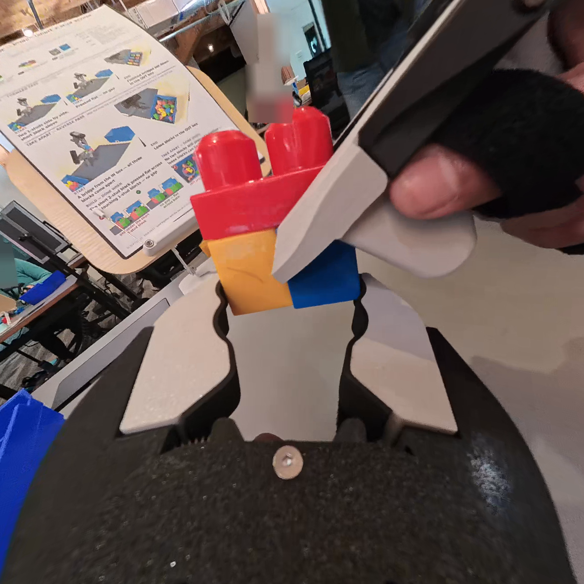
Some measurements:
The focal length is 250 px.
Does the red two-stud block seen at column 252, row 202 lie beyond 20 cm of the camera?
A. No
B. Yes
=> A
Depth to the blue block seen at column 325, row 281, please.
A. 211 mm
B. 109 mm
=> B
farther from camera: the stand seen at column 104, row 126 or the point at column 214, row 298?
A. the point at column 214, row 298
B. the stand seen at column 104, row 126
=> B
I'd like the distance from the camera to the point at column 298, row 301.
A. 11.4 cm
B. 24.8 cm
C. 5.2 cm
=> A
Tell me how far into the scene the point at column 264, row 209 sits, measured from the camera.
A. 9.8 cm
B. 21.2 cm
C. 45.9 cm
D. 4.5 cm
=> A
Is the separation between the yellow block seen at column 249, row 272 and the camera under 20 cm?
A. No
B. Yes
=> B
